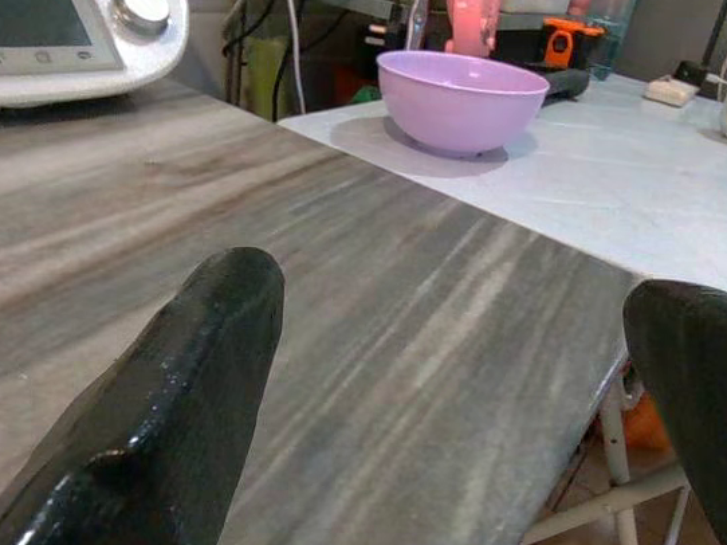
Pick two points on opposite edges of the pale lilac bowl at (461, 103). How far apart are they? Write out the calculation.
Real size ≈ 12.5 cm
Edges: (382, 91), (534, 115)
Apparent size = √((534 − 382)² + (115 − 91)²) = 154 px
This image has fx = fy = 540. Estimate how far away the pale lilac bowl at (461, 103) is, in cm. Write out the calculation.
Distance from the camera = focal length × real size ÷ apparent size = 540 × 12.5 ÷ 154 = 43.8 cm
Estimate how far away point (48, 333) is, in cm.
19.9
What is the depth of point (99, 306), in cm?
21.6
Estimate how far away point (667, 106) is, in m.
0.799
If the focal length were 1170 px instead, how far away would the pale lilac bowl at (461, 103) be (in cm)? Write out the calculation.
Distance from the camera = focal length × real size ÷ apparent size = 1170 × 12.5 ÷ 154 = 95.0 cm
